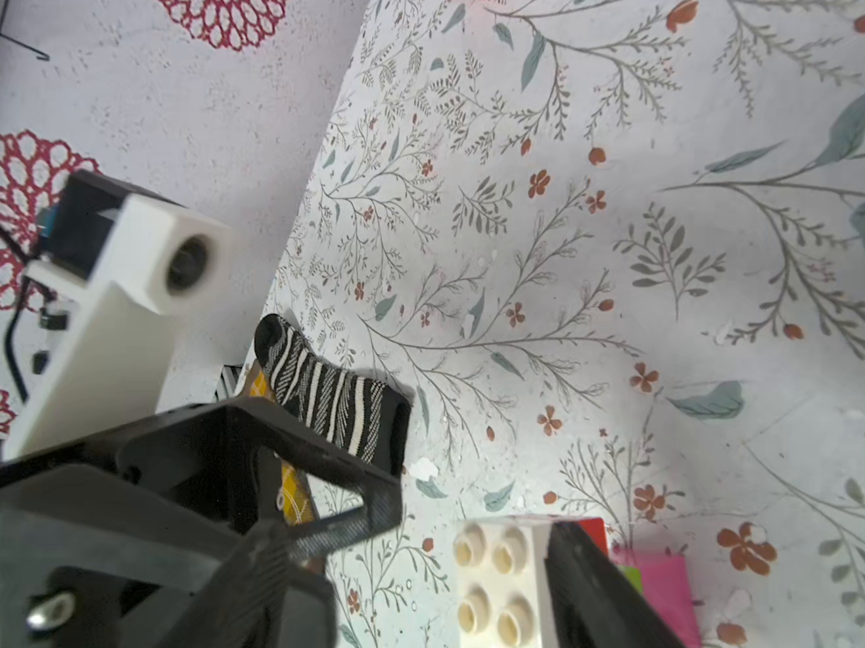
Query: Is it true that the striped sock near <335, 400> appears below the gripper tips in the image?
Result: No.
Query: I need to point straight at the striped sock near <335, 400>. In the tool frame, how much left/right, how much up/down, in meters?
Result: It's 0.077 m left and 0.174 m down in the gripper's frame.
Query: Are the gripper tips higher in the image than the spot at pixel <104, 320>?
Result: No.
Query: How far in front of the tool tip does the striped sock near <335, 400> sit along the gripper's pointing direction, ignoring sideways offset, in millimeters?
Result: Looks like 263 mm.
